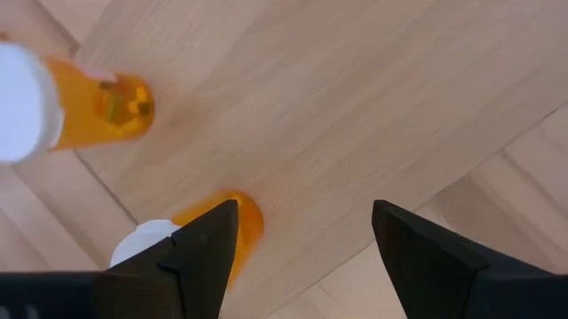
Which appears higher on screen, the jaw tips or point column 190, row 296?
the jaw tips

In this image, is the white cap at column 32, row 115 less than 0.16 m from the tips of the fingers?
yes

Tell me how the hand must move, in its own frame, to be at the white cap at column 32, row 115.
left by 0.102 m, up by 0.035 m, forward by 0.008 m

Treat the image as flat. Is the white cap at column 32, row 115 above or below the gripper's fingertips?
above

